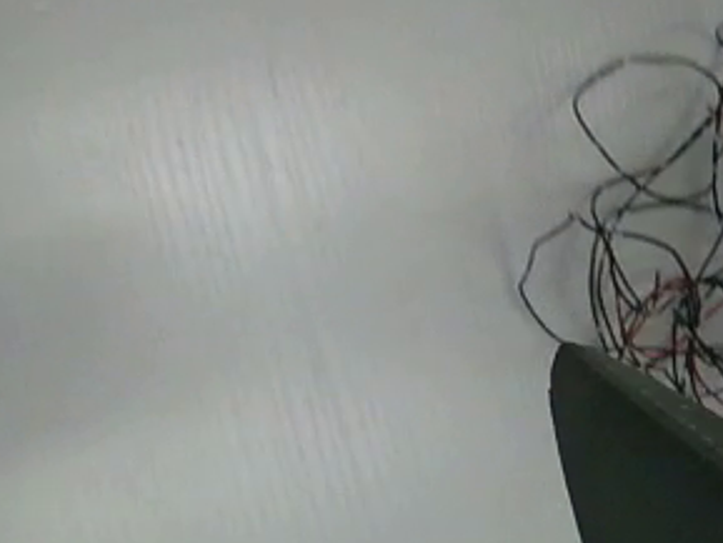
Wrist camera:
[request] Can you tell if the point at (x=719, y=334) is closer to the camera than the point at (x=61, y=466)?
[reply] No
[request] Can you tell if the point at (x=273, y=274) is closer to the camera than the point at (x=711, y=81)?
[reply] Yes
[request] What's the camera's distance to the point at (x=476, y=141)?
[reply] Looks like 37.4 centimeters.
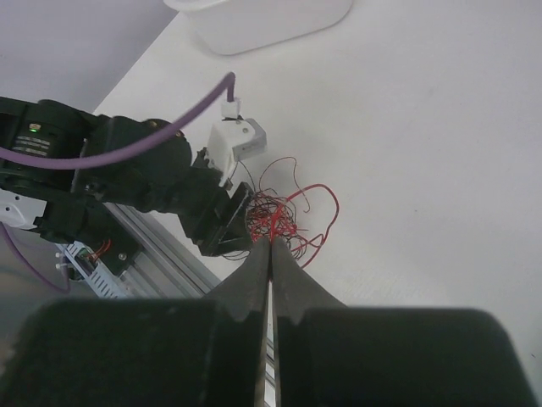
[request] Can you tell if the point at (x=223, y=63) is closer to the camera than the point at (x=527, y=177)?
[reply] No
[request] Can you tell if the point at (x=505, y=19) is closer to the camera than the point at (x=8, y=138)?
[reply] No
[request] What's the camera's distance to the point at (x=255, y=219)?
[reply] Looks like 54.0 centimeters.
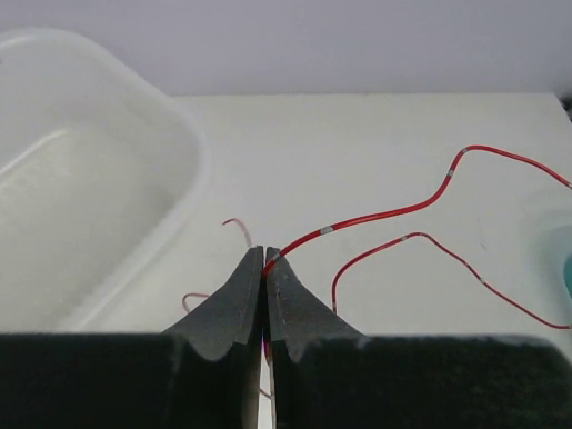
[request] Can you tell if the point at (x=258, y=172) is closer to the camera than the point at (x=97, y=277)?
[reply] No
[request] Can you tell if the point at (x=510, y=177) is closer to the camera than the point at (x=557, y=365)?
[reply] No
[request] What's the camera's distance to the point at (x=138, y=147)?
[reply] Looks like 56.7 centimeters.
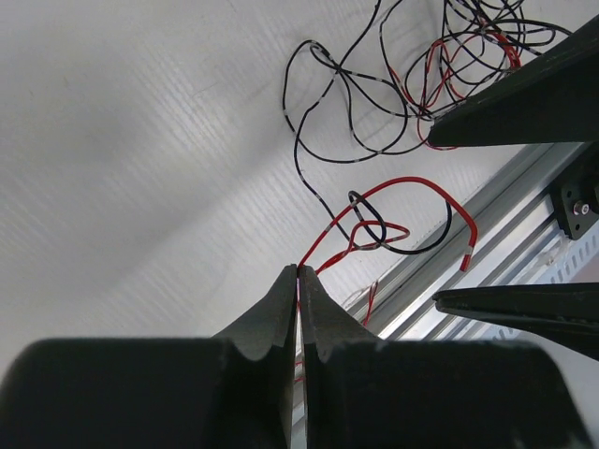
[request] Can you tell if the point at (x=480, y=230) is closer to the camera than the point at (x=362, y=152)?
[reply] No
[request] Can you tell if the point at (x=241, y=238) is closer to the camera than the point at (x=436, y=273)?
[reply] Yes
[request] What's the camera's distance to the point at (x=198, y=88)?
[reply] Looks like 19.4 centimeters.
